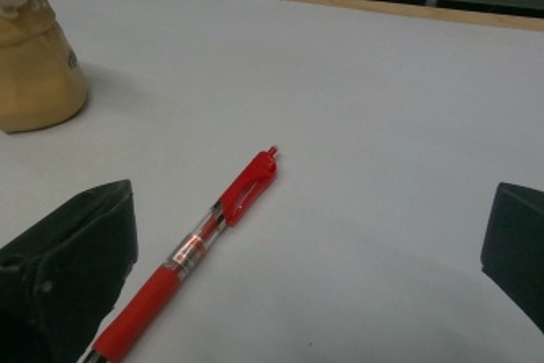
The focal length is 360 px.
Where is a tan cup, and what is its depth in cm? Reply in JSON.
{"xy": [12, 54], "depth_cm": 22.1}
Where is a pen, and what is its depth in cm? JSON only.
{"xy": [115, 342], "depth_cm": 13.0}
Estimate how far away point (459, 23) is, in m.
0.348
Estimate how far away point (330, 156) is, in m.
0.214
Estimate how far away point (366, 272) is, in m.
0.156
